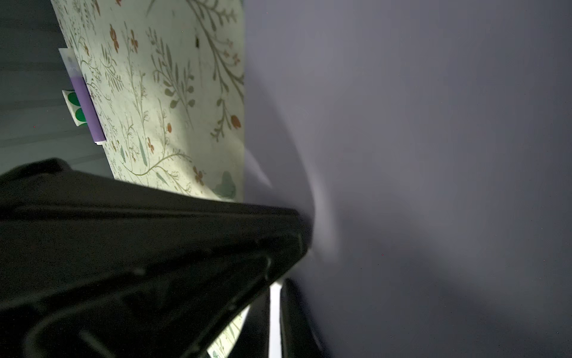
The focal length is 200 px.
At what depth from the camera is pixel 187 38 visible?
9.1 cm

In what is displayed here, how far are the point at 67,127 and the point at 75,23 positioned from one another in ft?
0.856

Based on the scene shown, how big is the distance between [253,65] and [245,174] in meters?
0.042

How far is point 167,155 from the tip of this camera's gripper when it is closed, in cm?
12.3

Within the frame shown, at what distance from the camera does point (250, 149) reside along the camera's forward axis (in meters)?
0.085

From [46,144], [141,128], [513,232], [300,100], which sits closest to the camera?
[513,232]

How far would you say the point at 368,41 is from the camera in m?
0.045

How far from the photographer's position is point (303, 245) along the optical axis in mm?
76

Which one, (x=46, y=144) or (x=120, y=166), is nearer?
(x=120, y=166)

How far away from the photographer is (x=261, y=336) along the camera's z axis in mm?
65

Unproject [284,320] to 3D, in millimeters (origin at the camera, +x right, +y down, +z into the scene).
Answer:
(3, 48, 71)

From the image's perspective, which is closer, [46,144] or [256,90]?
[256,90]

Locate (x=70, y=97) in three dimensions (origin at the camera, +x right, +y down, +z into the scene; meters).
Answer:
(-0.327, -0.116, 0.316)

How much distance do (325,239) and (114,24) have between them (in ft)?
0.657

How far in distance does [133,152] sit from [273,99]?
0.760 feet

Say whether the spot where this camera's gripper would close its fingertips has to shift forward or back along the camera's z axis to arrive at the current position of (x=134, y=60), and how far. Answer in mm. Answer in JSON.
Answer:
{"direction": "forward", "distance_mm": 47}

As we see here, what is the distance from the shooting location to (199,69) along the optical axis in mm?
92

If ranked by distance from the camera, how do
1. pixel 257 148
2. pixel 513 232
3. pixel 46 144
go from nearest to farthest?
pixel 513 232, pixel 257 148, pixel 46 144

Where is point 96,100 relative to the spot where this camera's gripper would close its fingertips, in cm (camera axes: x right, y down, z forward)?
(-26.5, -15.2, 19.7)

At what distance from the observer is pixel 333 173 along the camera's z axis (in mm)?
61

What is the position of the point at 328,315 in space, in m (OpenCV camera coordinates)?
(0.021, 0.054, 0.083)

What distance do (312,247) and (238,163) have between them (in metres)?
0.047

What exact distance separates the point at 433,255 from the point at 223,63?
9.0 cm

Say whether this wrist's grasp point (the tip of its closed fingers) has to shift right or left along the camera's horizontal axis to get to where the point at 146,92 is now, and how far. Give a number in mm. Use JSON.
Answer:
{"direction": "left", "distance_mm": 96}

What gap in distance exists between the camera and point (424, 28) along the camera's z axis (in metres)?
0.038

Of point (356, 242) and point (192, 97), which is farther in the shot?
point (192, 97)

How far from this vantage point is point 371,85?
0.047 m
